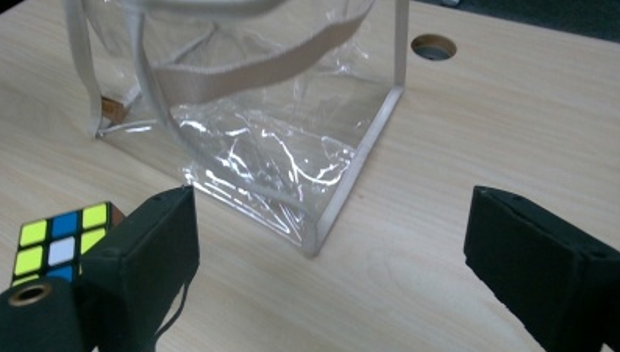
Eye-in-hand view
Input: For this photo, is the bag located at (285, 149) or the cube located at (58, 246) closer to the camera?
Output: the cube
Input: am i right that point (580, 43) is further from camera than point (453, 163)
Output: yep
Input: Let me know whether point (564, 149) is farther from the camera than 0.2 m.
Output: yep
